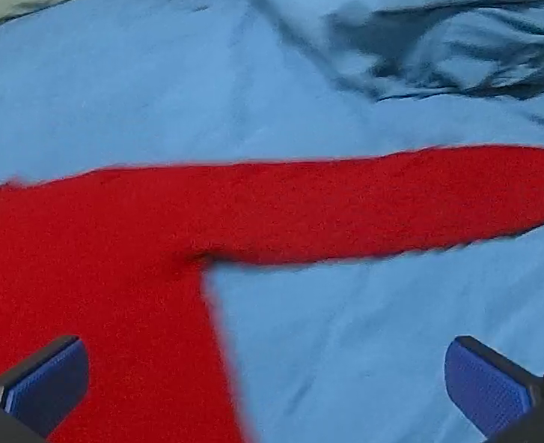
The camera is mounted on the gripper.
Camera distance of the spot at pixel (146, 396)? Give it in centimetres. 39.4 centimetres
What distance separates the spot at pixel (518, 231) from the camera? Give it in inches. 18.3 inches
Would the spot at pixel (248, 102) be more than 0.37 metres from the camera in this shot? Yes
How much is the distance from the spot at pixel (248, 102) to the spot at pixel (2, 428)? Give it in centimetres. 64.9 centimetres
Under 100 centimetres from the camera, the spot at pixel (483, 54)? Yes
